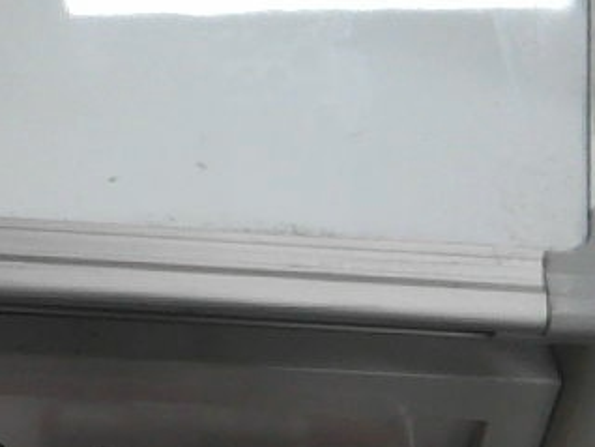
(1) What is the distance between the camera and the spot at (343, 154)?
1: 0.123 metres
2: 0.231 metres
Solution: 2: 0.231 metres
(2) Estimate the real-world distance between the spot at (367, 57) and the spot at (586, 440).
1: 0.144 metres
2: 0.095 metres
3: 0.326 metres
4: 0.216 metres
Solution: 1: 0.144 metres
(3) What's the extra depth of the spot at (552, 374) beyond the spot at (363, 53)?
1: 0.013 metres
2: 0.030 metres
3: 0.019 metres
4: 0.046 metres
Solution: 4: 0.046 metres
